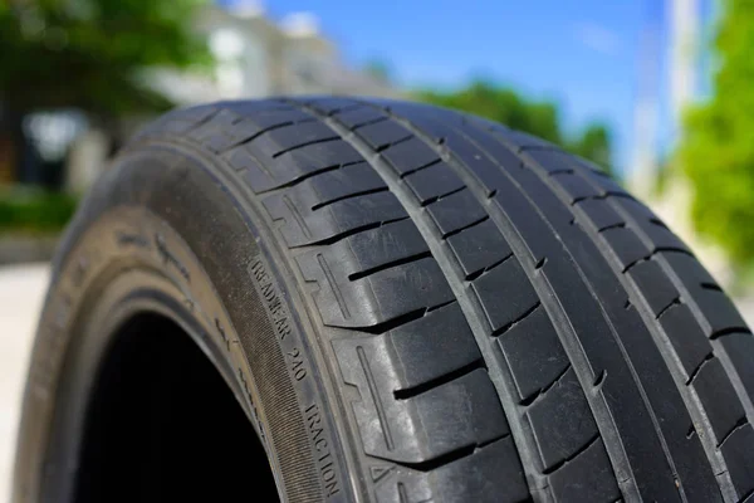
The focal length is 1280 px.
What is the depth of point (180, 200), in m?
0.442
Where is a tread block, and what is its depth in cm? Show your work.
Location: (416, 413)
Endpoints: (343, 379), (507, 434)
Apparent size = √((507 − 343)² + (434 − 379)²) = 173 px
Real size ≈ 4.8 cm
Depth = focal length × real size / apparent size = 1280 × 4.8 / 173 = 35.5 cm
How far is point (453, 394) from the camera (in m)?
0.360
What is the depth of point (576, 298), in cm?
40.1
